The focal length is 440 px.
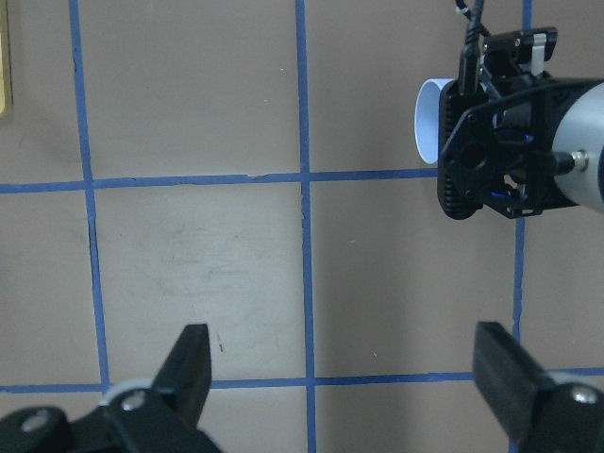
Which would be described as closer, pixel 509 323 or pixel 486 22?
pixel 486 22

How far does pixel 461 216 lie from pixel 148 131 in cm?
34.4

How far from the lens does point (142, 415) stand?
9.4cm

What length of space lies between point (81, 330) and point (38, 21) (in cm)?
33.9

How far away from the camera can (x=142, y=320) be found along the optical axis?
503mm

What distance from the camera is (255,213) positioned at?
488 mm

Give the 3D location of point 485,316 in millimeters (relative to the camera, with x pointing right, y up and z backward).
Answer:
(200, -105, -503)

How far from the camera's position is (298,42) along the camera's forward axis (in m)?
0.47

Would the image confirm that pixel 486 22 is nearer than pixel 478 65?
No

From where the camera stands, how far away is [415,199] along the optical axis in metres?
0.49

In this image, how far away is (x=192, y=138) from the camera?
18.81 inches

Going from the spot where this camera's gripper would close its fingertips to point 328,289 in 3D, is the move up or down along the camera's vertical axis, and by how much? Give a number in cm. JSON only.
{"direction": "down", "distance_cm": 3.4}

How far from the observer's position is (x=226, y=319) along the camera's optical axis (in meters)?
0.50

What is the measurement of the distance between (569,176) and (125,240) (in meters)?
0.43

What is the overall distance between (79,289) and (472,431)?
19.05 inches

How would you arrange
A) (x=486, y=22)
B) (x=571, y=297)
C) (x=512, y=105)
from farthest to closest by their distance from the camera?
(x=571, y=297) > (x=486, y=22) > (x=512, y=105)

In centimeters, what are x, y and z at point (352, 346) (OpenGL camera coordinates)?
(4.9, -14.0, -50.7)

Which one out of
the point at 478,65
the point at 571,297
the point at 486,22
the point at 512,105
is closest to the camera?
the point at 512,105

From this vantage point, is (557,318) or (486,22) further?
(557,318)

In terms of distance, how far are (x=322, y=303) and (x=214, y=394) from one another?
6.56 inches

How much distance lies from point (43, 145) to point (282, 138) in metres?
0.26

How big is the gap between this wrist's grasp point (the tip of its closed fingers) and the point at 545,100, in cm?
17.0

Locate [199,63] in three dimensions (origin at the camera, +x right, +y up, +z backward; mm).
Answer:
(-117, 171, -468)

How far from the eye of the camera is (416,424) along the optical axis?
519 mm

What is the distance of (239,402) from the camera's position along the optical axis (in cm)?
51.5

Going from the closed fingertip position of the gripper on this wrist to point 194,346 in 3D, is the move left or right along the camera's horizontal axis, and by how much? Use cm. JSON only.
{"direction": "left", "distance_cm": 4.5}

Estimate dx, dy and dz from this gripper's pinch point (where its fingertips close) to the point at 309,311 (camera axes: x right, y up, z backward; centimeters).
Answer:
(-1.2, -6.0, -34.3)
